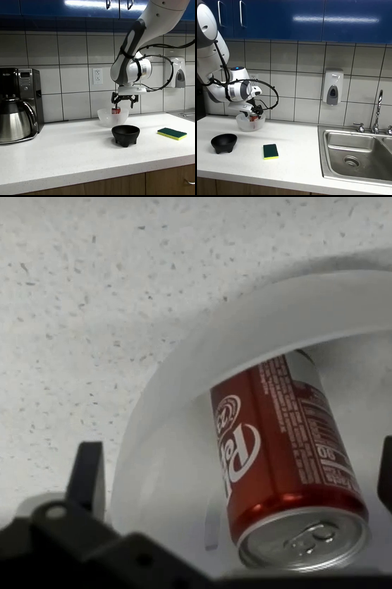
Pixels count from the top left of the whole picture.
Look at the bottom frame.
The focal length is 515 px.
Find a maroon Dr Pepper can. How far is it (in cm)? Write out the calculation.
Position in the image: (282, 457)
Edges: (225, 490), (344, 448)
Apparent span = √((344 - 225)² + (490 - 448)²) = 126 px
Actual span ≈ 5.4 cm
Distance = focal length · actual span / apparent span = 515 · 5.4 / 126 = 22.1 cm
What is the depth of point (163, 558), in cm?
9.0
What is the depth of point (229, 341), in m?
0.181
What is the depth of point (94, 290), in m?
0.246
